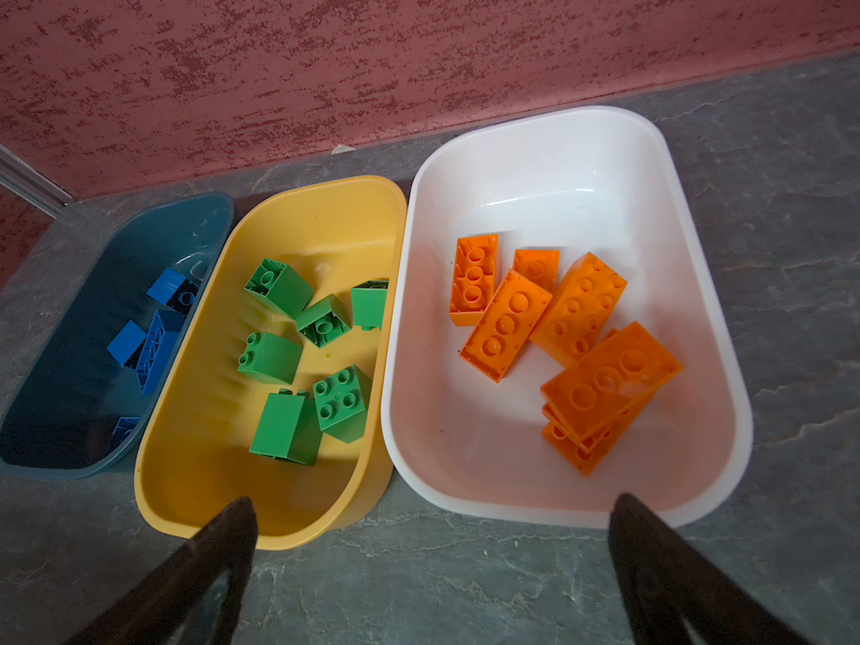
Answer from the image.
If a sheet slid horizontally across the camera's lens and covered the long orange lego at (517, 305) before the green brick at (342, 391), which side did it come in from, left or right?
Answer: Right
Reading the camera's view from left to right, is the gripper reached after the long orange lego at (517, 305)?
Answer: No
